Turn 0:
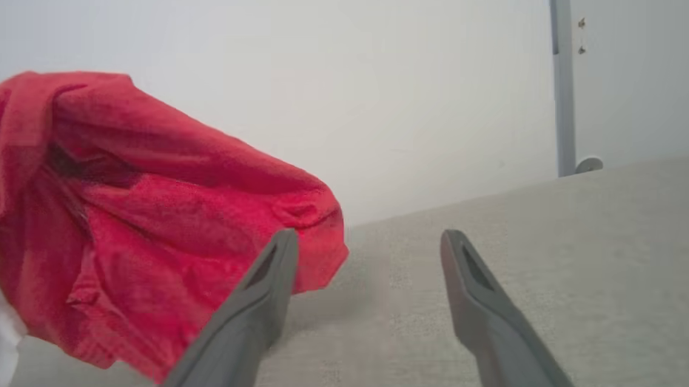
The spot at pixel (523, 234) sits 29.5 cm from the camera.
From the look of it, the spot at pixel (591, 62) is 47.1 cm from the camera.
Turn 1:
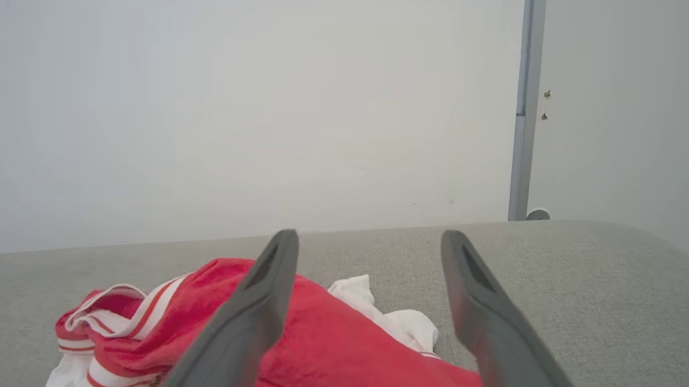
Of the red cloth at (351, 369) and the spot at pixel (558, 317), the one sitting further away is the spot at pixel (558, 317).
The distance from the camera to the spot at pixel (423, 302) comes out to 31.4 cm.
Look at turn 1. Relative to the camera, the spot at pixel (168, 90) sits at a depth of 56.1 cm.
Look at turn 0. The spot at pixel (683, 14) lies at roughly 43.4 cm from the camera.
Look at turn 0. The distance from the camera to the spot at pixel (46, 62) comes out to 48.7 cm.
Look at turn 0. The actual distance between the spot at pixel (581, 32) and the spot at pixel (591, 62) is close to 4.4 cm.
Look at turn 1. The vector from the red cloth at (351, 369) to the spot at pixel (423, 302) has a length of 14.5 cm.
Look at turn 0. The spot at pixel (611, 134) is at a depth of 51.4 cm.
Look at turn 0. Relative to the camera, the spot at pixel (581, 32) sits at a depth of 45.5 cm.
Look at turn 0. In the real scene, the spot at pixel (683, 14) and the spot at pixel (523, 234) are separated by 43.1 cm, point to point.
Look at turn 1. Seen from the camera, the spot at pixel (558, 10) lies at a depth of 48.8 cm.
